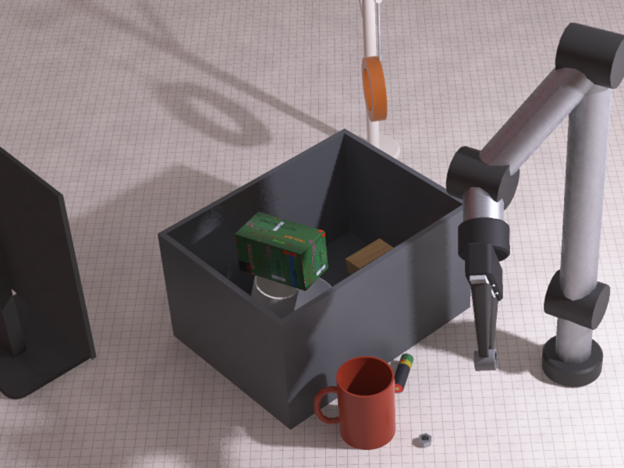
[request] Am I right that the cap seen at (485, 361) is closer to the camera than the battery seen at (402, 372), or not?
[reply] yes
[request] From the camera's point of view, is point (188, 35) more than 100 centimetres away?
[reply] yes
[request] Taking depth into account, what's the distance between the battery seen at (402, 372) and the box seen at (281, 250)? Roughly is fine. Don't use digits.
[reply] twenty-eight centimetres
[request] How far does the camera sit from the box seen at (281, 250)? Roughly is fine. Don't use digits.
[reply] two hundred twenty-five centimetres
[request] Point (54, 210) from the cap seen at (485, 361), distance? Roughly is fine. Don't use digits.
[reply] sixty-three centimetres
[request] Estimate the distance that separates point (548, 15) and point (188, 35). Roughly is fine. Don't use digits.
[reply] seventy-eight centimetres
[request] Estimate how far from the lens point (54, 210) is. Roughly is fine. Don't use digits.
[reply] two hundred three centimetres
